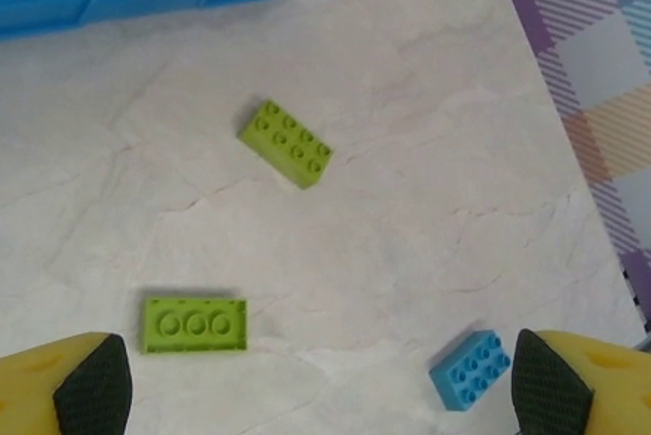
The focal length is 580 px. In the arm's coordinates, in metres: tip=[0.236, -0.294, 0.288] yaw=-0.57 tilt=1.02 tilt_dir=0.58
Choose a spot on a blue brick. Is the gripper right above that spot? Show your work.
Blue brick: pixel (472, 368)
Where the gripper would land: (29, 402)
Offset right in the picture ~ 0.295 m
Offset up in the picture ~ 0.024 m
Picture right, in the arm's axes = (cos(yaw), sin(yaw)) = (cos(-0.57), sin(-0.57)) = (0.842, -0.540)
Picture up, in the arm's axes = (-sin(yaw), cos(yaw)) = (0.540, 0.842)
Move = offset right * picture right + offset up * picture up = 0.295 * (0.842, -0.540) + 0.024 * (0.540, 0.842) = (0.261, -0.139) m
New position = tip + move = (0.236, -0.294) + (0.261, -0.139) = (0.497, -0.433) m
Distance to move = sqrt(0.261**2 + (-0.139)**2) = 0.296 m
Lined up (within 0.02 m)? 0.296 >= 0.02, so no
